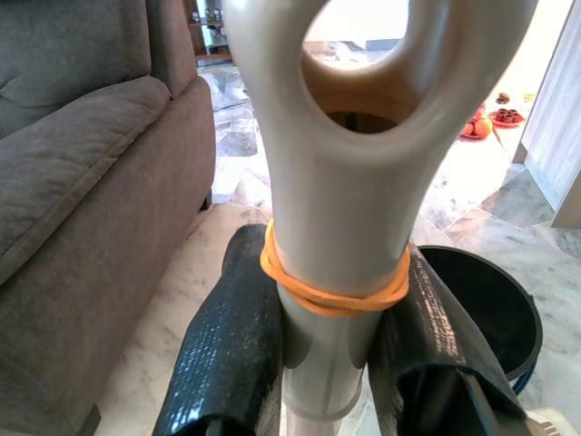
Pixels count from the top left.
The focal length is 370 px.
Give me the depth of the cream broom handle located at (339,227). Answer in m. Around 0.072 m.
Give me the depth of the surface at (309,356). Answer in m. Around 0.075 m.
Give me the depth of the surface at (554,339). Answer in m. Around 0.886 m.
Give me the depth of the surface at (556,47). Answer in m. Around 1.230 m.
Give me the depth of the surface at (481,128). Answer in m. Around 1.629 m.
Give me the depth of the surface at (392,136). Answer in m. Around 0.065 m.
